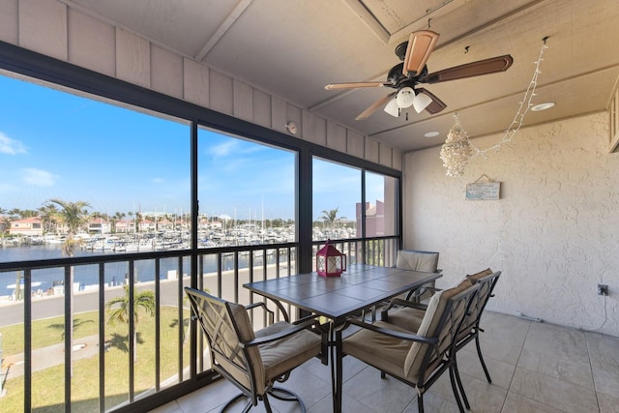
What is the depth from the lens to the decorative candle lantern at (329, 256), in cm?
259.6
